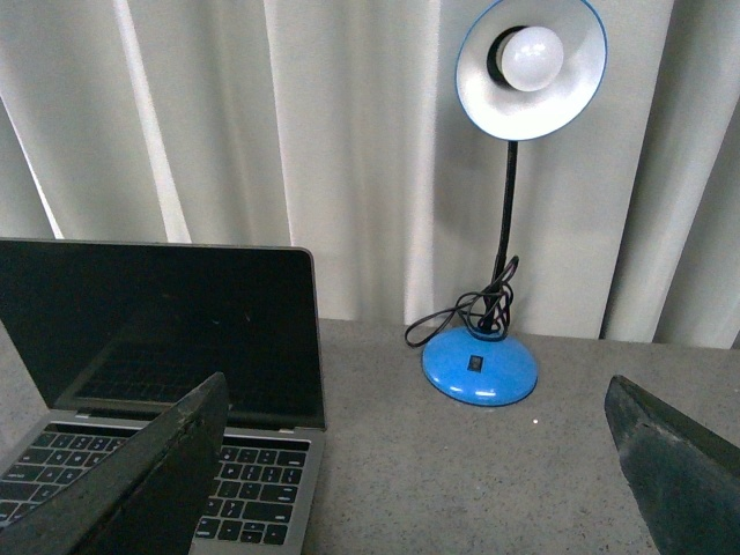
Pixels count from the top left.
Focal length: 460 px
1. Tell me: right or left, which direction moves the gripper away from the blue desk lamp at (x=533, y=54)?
left
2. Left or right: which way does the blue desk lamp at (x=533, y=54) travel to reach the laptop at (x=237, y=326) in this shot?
left
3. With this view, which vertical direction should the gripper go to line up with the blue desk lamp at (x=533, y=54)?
up
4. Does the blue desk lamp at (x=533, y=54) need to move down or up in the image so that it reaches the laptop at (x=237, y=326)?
down
